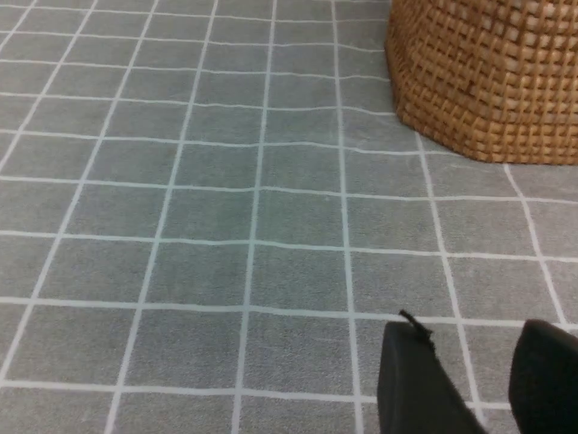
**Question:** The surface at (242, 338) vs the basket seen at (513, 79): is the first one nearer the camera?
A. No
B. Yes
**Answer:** B

